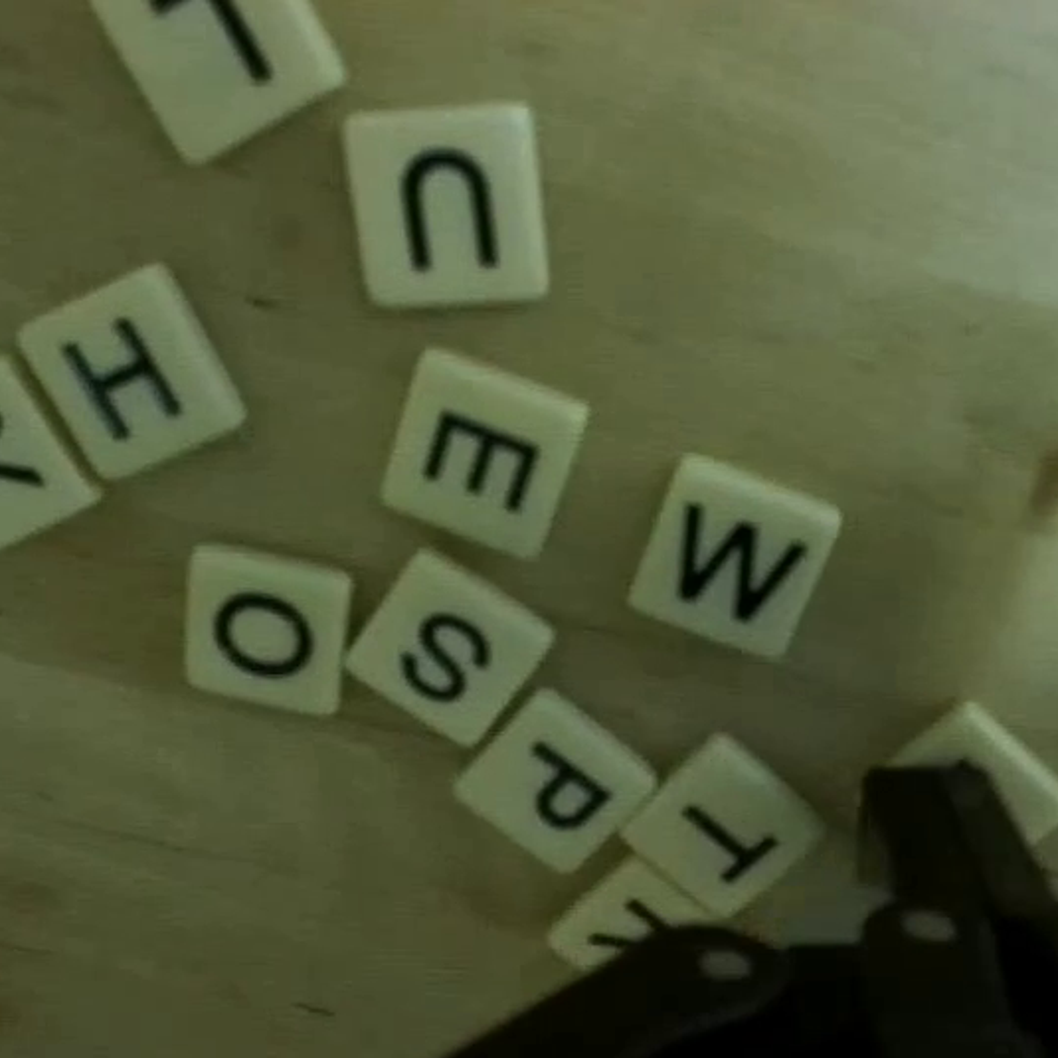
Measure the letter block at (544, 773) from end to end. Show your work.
Physical span ≈ 1.9 cm
Endpoints: (497, 736), (616, 831)
Apparent span = sqrt((616 - 497)^2 + (831 - 736)^2) = 152 px
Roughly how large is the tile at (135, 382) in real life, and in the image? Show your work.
Physical span ≈ 1.9 cm
Endpoints: (91, 294), (173, 458)
Apparent span = sqrt((173 - 91)^2 + (458 - 294)^2) = 183 px
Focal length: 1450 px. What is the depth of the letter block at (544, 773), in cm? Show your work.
Distance = focal length * physical span / apparent span = 1450 * 1.9 / 152 = 18.1 cm
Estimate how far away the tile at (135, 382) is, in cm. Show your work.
Distance = focal length * physical span / apparent span = 1450 * 1.9 / 183 = 15.1 cm
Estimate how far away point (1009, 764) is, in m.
0.172
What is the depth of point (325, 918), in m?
0.195
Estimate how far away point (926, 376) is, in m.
0.152
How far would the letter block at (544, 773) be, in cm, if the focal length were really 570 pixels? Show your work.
Distance = focal length * physical span / apparent span = 570 * 1.9 / 152 = 7.1 cm
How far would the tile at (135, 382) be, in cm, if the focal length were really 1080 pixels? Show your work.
Distance = focal length * physical span / apparent span = 1080 * 1.9 / 183 = 11.2 cm
